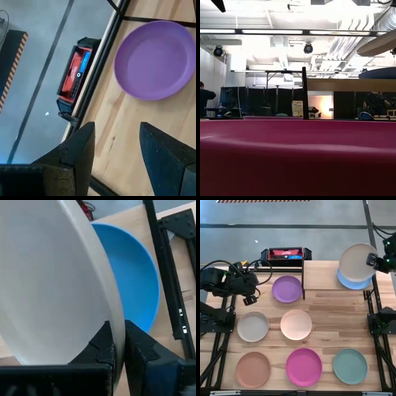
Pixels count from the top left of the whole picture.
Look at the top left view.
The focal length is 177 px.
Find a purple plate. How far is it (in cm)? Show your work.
Location: (156, 59)
Edge pixels: (155, 20), (155, 99)
Size in the image = 99 - 20 = 79 px
Physical size ≈ 19.4 cm
Depth = focal length * physical size / size in the image = 177 * 19.4 / 79 = 43.5 cm
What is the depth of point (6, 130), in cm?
210.2
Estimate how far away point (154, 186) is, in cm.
8.5
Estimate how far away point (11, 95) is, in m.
2.19
